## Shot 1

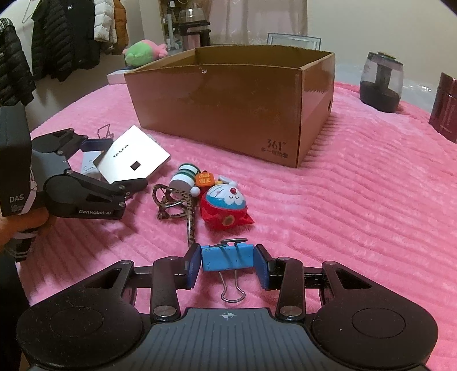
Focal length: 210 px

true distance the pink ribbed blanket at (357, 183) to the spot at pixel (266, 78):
0.164 meters.
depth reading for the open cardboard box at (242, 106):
0.245 meters.
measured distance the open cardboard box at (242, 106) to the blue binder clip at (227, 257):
0.180 meters.
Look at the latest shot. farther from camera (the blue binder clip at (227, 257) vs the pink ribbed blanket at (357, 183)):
The pink ribbed blanket.
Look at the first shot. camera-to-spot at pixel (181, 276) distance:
0.087 meters.
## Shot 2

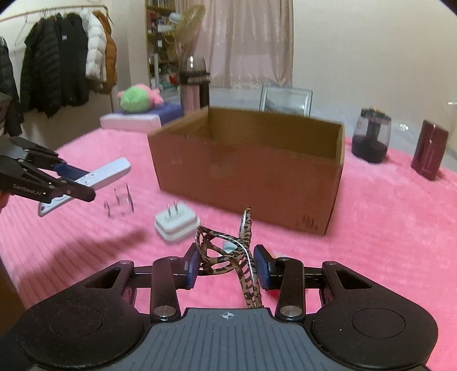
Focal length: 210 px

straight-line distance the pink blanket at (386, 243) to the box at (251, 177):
0.252 meters.
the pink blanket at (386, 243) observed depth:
0.274 meters.
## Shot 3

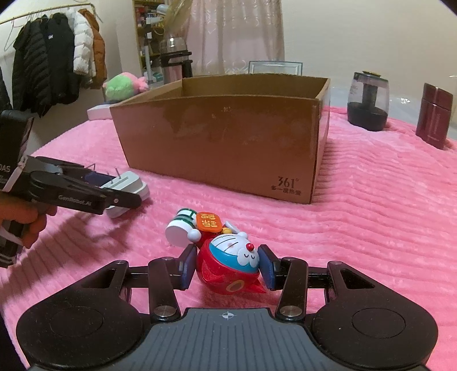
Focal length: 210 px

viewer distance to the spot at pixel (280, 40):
1.606 meters.
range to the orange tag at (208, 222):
0.146 meters.
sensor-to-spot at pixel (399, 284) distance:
0.135 meters.
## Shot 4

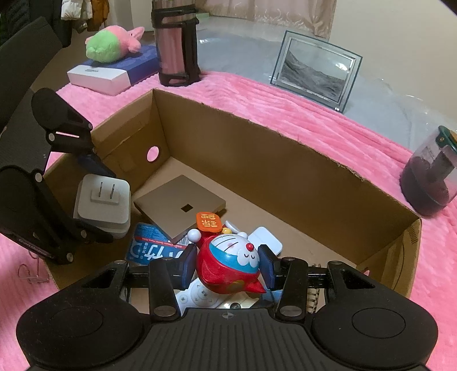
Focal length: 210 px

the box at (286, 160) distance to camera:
0.197 meters.
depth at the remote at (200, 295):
0.205 meters.
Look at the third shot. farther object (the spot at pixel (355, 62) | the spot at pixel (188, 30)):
The spot at pixel (188, 30).
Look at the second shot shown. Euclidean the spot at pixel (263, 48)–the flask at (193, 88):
1.530 meters.
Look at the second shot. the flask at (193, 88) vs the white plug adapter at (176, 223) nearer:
The white plug adapter.
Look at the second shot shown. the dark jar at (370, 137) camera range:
0.521 meters.
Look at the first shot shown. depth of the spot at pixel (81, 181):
0.182 meters.
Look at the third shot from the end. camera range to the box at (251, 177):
0.308 meters.
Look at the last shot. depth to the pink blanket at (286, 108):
0.433 meters.
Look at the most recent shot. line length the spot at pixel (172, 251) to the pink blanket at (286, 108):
0.370 meters.
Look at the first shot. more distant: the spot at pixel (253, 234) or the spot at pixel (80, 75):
The spot at pixel (80, 75).
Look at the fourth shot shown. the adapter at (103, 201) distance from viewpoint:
0.186 meters.
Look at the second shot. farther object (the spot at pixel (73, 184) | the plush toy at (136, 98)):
The plush toy at (136, 98).
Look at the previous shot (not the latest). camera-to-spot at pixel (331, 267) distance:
0.078 meters.
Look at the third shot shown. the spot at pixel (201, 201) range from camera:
0.272 meters.
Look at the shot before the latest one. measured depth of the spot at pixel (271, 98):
0.192 meters.
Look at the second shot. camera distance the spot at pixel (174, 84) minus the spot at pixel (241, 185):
1.896 meters.
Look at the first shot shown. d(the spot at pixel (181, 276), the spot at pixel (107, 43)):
1.578 meters.
